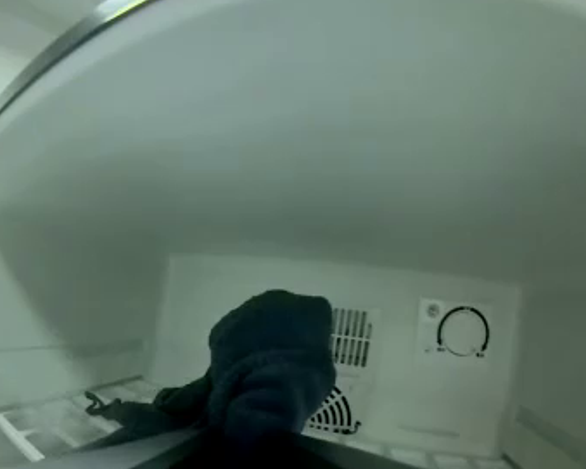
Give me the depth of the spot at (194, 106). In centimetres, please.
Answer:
roughly 6.7 centimetres
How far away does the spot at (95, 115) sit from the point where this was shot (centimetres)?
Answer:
roughly 6.5 centimetres
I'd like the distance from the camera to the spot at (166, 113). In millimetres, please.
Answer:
roughly 69 millimetres
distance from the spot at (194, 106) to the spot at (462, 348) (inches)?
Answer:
roughly 9.5 inches
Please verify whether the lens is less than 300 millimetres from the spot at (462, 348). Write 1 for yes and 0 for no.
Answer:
1
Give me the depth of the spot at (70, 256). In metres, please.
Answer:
roughly 0.155 metres
